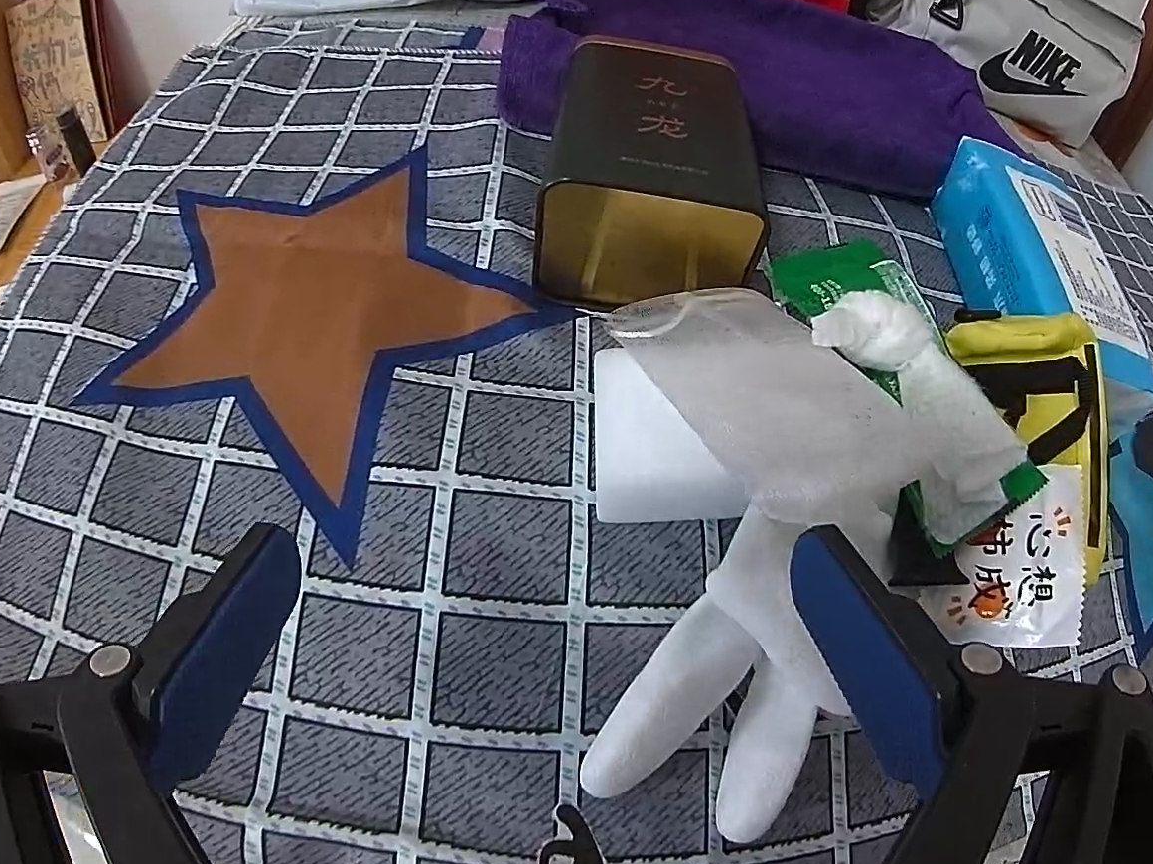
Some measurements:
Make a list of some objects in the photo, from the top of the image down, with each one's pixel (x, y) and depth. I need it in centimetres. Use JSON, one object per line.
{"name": "green plastic packet", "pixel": [807, 284], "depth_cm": 21.3}
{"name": "yellow pouch", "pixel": [1044, 373], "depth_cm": 16.9}

